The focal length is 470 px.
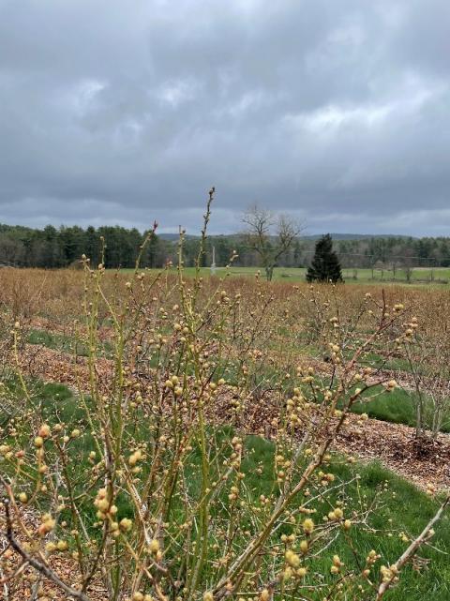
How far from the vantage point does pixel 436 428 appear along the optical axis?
738 centimetres

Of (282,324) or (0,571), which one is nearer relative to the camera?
(0,571)

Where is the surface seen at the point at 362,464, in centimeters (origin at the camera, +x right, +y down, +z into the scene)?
(186, 222, 634)

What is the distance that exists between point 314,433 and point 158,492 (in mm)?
843

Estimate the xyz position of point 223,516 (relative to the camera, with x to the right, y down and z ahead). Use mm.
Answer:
(-13, 1963, 4266)

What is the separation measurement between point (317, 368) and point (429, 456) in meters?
3.03

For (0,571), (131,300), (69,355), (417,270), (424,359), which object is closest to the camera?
(0,571)

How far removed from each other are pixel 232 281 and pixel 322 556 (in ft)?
54.0

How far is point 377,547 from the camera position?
4.20 m

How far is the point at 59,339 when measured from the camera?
12.7 metres

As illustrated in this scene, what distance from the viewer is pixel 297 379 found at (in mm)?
7812

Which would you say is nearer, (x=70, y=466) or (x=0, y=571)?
(x=0, y=571)

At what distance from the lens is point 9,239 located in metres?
46.2

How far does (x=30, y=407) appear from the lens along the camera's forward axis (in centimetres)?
595

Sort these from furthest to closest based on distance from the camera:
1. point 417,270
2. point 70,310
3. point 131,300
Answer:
point 417,270 → point 70,310 → point 131,300

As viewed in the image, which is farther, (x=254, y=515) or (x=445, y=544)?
(x=445, y=544)

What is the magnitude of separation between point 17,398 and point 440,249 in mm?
67805

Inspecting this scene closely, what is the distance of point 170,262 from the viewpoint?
296cm

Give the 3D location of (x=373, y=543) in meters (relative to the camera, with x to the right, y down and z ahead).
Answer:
(1.37, 2.24, 4.32)

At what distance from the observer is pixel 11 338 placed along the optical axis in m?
6.66

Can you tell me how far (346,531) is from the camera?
1615 mm

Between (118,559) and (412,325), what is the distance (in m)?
1.31

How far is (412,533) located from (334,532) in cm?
107
